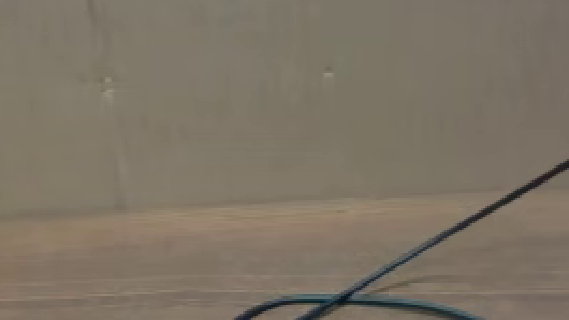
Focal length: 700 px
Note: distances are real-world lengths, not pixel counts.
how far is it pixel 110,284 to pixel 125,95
18.2 cm
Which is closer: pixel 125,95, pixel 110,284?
pixel 110,284
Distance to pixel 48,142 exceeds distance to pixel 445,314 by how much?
17.4 cm
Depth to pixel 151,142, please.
62.9 cm
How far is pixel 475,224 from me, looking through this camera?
57.4 cm
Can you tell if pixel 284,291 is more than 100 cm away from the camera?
no
